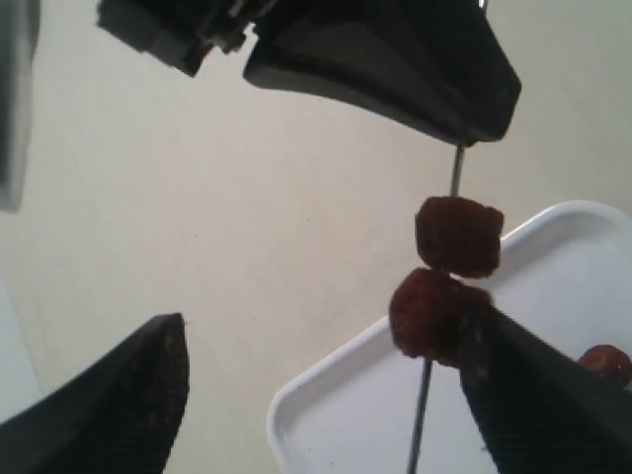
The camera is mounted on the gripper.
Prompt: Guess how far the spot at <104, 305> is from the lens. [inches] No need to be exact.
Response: 18 in

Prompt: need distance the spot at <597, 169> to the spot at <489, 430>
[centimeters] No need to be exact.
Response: 21 cm

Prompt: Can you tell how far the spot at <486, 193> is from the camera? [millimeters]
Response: 291 mm

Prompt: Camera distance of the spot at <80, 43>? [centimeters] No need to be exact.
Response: 51 cm

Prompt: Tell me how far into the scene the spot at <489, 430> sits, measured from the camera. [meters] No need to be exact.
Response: 0.10 m

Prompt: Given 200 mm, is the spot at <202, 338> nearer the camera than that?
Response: no

